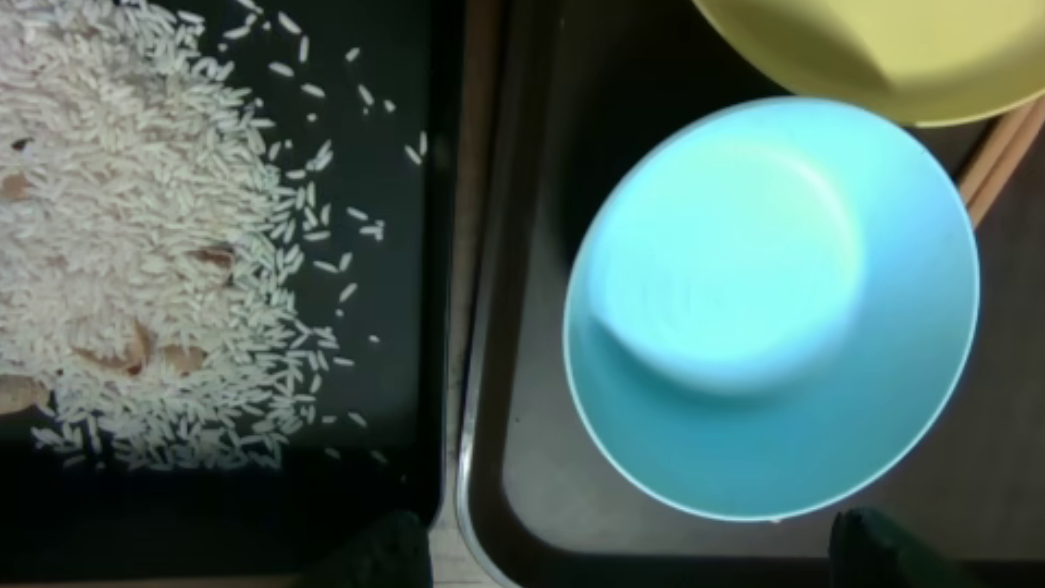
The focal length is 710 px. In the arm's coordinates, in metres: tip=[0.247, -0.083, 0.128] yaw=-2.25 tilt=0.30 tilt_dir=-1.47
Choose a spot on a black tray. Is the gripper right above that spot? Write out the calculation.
Black tray: pixel (33, 521)
Where the gripper would land: (529, 296)
Gap right in the image: about -0.146 m
Gap up in the image: about -0.060 m
Image right, in the arm's axes = (cos(yaw), sin(yaw)) = (cos(-2.25), sin(-2.25)) = (-0.628, -0.778)
Image up, in the arm's axes = (-sin(yaw), cos(yaw)) = (0.778, -0.628)
Move = gap right * image right + gap up * image up = -0.146 * (-0.628, -0.778) + (-0.060) * (0.778, -0.628) = (0.045, 0.151) m
Target = tip + move = (0.247, -0.083) + (0.045, 0.151) = (0.292, 0.068) m
Distance to move = sqrt(0.045^2 + 0.151^2) = 0.158 m
Lined up (within 0.02 m)? 0.158 >= 0.02, so no
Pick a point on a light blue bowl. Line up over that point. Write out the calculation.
Light blue bowl: pixel (773, 314)
Where the gripper would land: (529, 296)
Gap right in the image: about 0.082 m
Gap up in the image: about -0.009 m
Image right, in the arm's axes = (cos(yaw), sin(yaw)) = (cos(-2.25), sin(-2.25)) = (-0.628, -0.778)
Image up, in the arm's axes = (-sin(yaw), cos(yaw)) = (0.778, -0.628)
Move = gap right * image right + gap up * image up = 0.082 * (-0.628, -0.778) + (-0.009) * (0.778, -0.628) = (-0.058, -0.058) m
Target = tip + move = (0.247, -0.083) + (-0.058, -0.058) = (0.189, -0.141) m
Distance to move = sqrt((-0.058)^2 + (-0.058)^2) = 0.082 m
Already lined up (within 0.02 m)? 0.082 >= 0.02, so no
